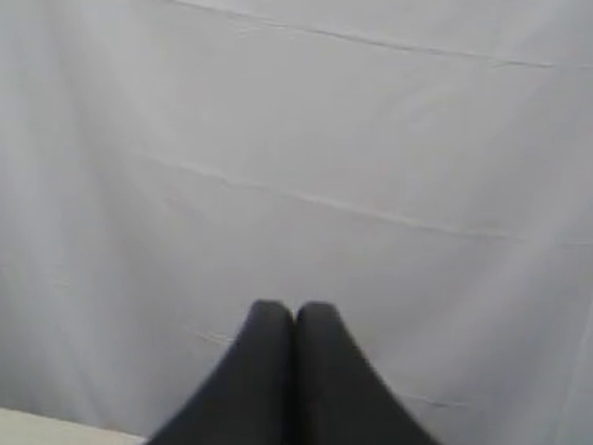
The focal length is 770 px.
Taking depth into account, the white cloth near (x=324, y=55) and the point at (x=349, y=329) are 41.4 centimeters apart.
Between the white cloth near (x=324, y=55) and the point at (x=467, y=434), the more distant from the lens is the point at (x=467, y=434).
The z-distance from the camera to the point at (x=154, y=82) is 109.1 centimeters.
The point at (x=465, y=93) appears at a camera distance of 101.5 centimeters.
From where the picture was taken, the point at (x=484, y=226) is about 107.6 centimeters away.
